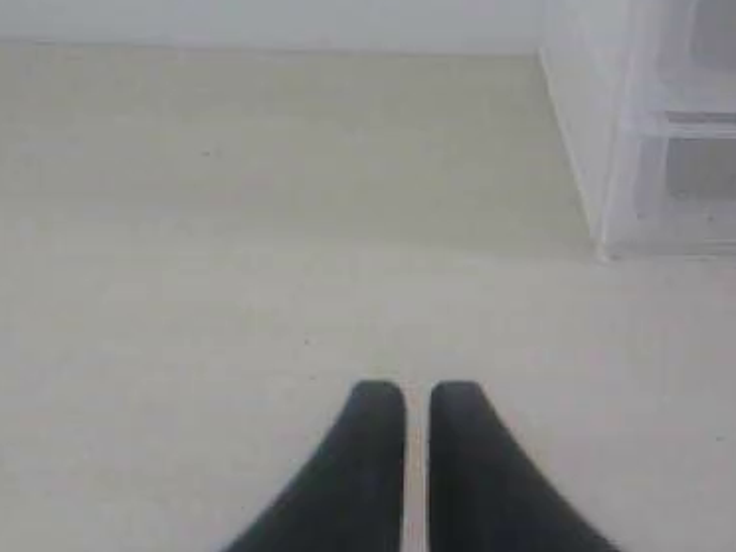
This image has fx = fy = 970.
Guess how far the bench seen at (97,291) is from the lens. Use inches. Answer: approx. 17.8 in
How much distance separates the camera from the cabinet seen at (590,32) (inches)? Answer: approx. 19.2 in
What's the z-distance of the spot at pixel (42,220) from the camera (inches)? Answer: approx. 19.7 in
Say which is nearer to the lens: the spot at pixel (220,519) or the spot at pixel (12,88). Answer: the spot at pixel (220,519)
Let me know the depth of the spot at pixel (644,190). Use inches. Answer: approx. 17.8 in
If you stretched a string from the bench seen at (97,291) straight to the spot at pixel (220,519), how long would it be (inches)? Answer: approx. 5.9 in
farther from camera: the spot at pixel (206,125) than the spot at pixel (317,396)? Answer: yes
